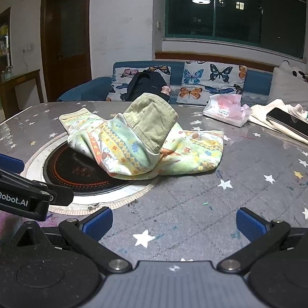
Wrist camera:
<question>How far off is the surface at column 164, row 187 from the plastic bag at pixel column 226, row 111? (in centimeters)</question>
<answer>31.0 centimetres</answer>
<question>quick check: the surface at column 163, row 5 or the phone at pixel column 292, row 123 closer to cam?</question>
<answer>The phone at pixel column 292, row 123</answer>
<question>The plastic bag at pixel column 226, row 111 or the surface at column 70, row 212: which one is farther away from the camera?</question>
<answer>The plastic bag at pixel column 226, row 111</answer>
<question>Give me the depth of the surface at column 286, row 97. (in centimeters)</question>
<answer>141.7 centimetres</answer>
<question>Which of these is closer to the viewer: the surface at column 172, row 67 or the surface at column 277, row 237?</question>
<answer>The surface at column 277, row 237</answer>
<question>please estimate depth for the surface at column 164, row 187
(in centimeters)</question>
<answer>27.5 centimetres</answer>
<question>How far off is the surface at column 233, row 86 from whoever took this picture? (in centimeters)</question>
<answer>159.8 centimetres</answer>
